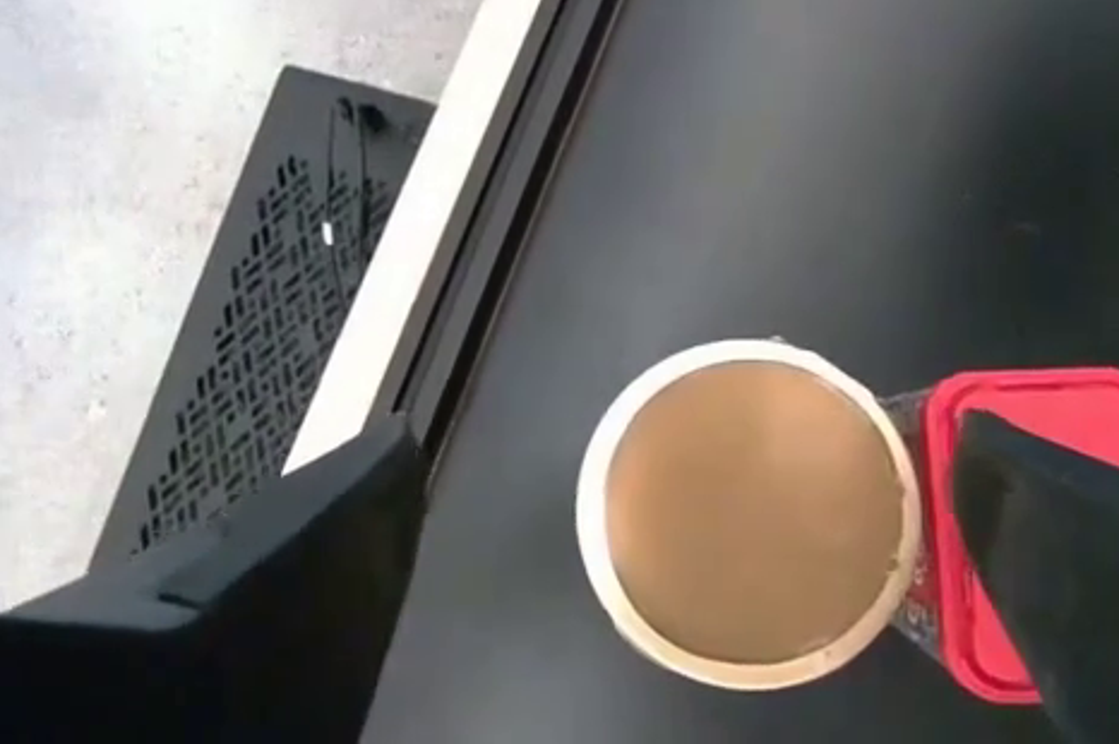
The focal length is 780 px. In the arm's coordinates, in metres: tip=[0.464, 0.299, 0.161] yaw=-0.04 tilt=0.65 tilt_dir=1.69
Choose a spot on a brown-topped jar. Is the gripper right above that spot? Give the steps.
Brown-topped jar: at (745, 510)
Spot straight below the gripper: (688, 468)
Error right in the picture ≈ 0.008 m
Error up in the picture ≈ -0.006 m
Picture right, in the arm's axes = (cos(yaw), sin(yaw)) = (cos(-0.04), sin(-0.04)) = (0.999, -0.040)
Picture up, in the arm's axes = (-sin(yaw), cos(yaw)) = (0.040, 0.999)
Move = error right × picture right + error up × picture up = 0.008 × (0.999, -0.040) + (-0.006) × (0.040, 0.999) = (0.008, -0.006) m
Goal = tip + move = (0.464, 0.299) + (0.008, -0.006) = (0.472, 0.293) m
Length of the move = √(0.008² + (-0.006)²) = 0.010 m
Lined up (within 0.02 m)? 0.010 < 0.02, so yes
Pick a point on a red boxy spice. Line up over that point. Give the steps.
Red boxy spice: at (1067, 411)
Spot straight below the gripper: (688, 468)
Error right in the picture ≈ 0.077 m
Error up in the picture ≈ 0.016 m
Picture right, in the arm's axes = (cos(yaw), sin(yaw)) = (cos(-0.04), sin(-0.04)) = (0.999, -0.040)
Picture up, in the arm's axes = (-sin(yaw), cos(yaw)) = (0.040, 0.999)
Move = error right × picture right + error up × picture up = 0.077 × (0.999, -0.040) + 0.016 × (0.040, 0.999) = (0.078, 0.013) m
Goal = tip + move = (0.464, 0.299) + (0.078, 0.013) = (0.542, 0.312) m
Length of the move = √(0.078² + 0.013²) = 0.079 m
Lined up already (within 0.02 m)? 0.079 ≥ 0.02, so no
